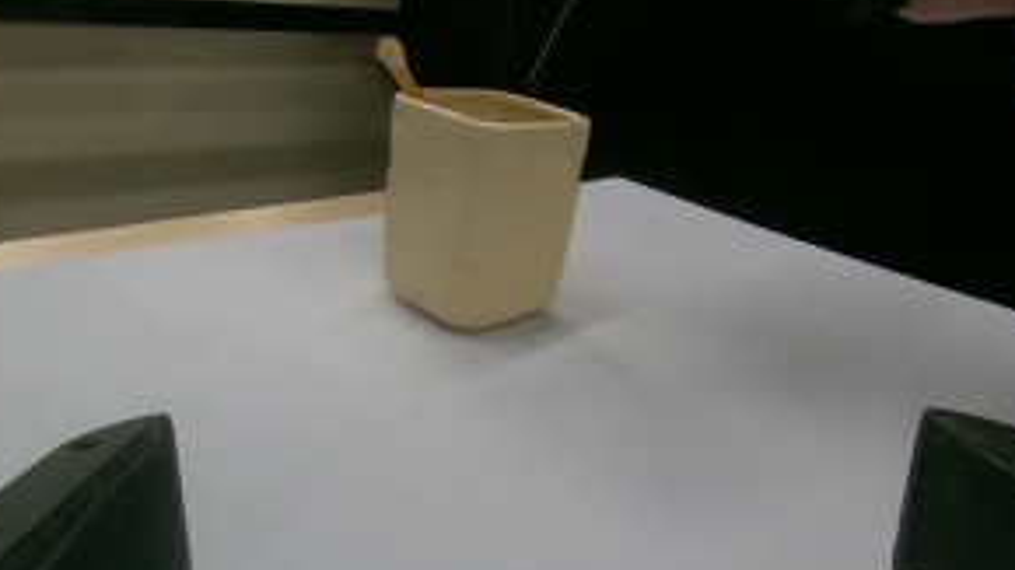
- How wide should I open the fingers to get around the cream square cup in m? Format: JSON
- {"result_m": 0.097}
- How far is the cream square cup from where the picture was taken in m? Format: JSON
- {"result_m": 0.351}
